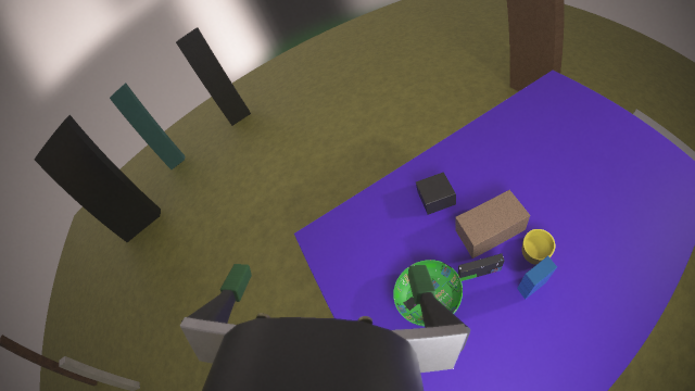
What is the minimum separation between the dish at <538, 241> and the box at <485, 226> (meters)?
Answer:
0.016
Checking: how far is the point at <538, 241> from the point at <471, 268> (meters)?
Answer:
0.159
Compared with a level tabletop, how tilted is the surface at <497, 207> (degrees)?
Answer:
0
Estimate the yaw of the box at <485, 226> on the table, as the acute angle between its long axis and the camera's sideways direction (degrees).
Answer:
16
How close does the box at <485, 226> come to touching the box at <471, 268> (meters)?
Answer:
0.024
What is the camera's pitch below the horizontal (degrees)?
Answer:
47
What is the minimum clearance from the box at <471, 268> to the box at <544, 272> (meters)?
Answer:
0.047
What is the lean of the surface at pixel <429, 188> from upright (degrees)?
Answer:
90
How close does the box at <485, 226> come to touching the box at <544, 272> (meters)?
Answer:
0.088
